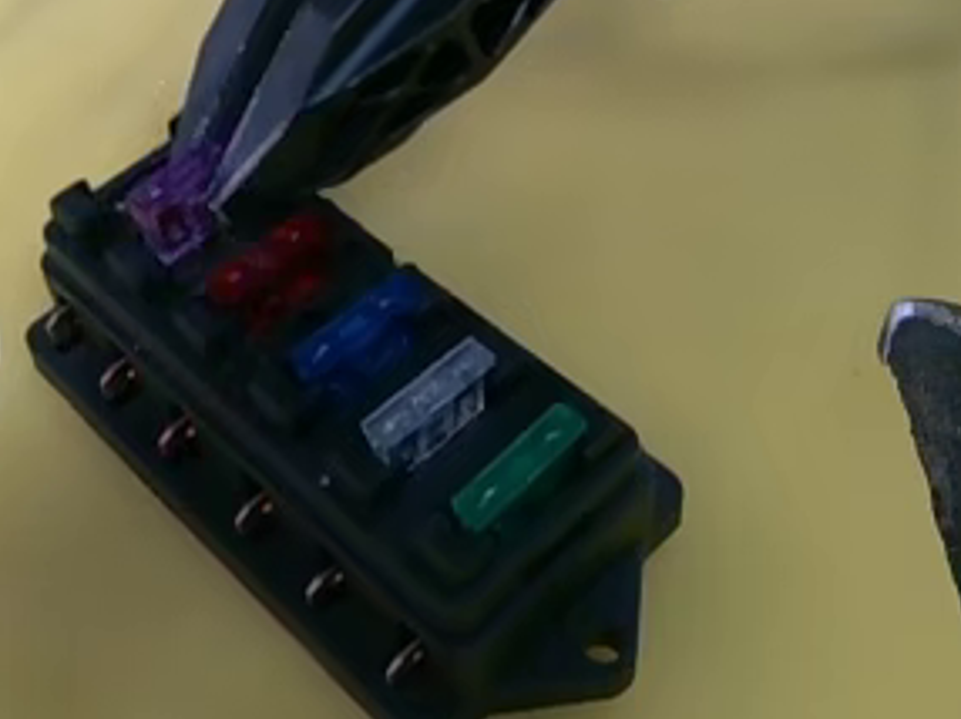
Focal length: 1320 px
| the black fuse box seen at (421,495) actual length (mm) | 100 |
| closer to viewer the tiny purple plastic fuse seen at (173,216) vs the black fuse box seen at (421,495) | black fuse box |
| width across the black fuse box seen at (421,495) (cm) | 4.7 |
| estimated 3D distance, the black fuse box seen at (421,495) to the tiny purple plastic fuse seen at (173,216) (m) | 0.053 |
